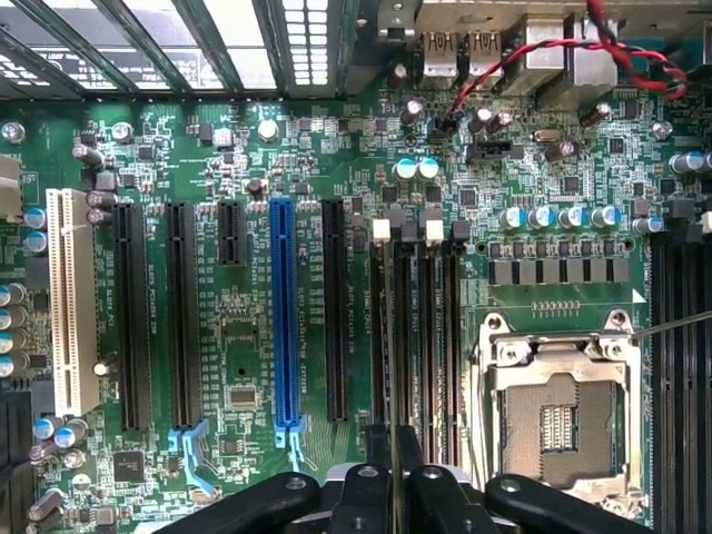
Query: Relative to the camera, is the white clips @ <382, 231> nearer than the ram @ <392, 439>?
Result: nope
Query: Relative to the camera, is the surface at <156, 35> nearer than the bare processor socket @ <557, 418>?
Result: yep
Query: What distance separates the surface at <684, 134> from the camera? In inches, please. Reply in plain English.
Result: The surface at <684, 134> sits 7.5 inches from the camera.
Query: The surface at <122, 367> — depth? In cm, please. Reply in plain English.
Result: Along the camera's viewing axis, the surface at <122, 367> is 17.1 centimeters out.
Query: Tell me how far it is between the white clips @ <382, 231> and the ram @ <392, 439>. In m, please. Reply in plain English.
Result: The distance from the white clips @ <382, 231> to the ram @ <392, 439> is 0.074 meters.
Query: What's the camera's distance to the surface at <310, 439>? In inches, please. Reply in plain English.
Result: The distance between the lens and the surface at <310, 439> is 7.2 inches.
